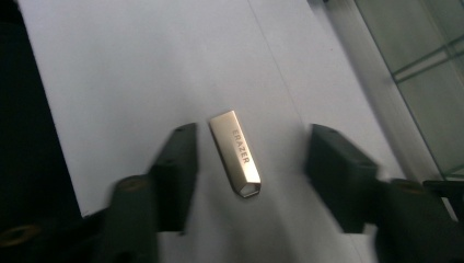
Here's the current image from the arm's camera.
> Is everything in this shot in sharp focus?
No, the dark gripper fingers are blurry.
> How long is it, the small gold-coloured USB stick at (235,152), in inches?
1.5 in
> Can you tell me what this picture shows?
A small gold-coloured metallic bar with lettering on it lies on a pale surface between two blurry dark gripper fingers.
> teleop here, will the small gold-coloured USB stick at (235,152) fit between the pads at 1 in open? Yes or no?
Yes
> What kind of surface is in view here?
It is a smooth, plain, light grey surface with a thin line running across it.
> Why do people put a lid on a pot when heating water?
A lid keeps heat in, so the water boils sooner.
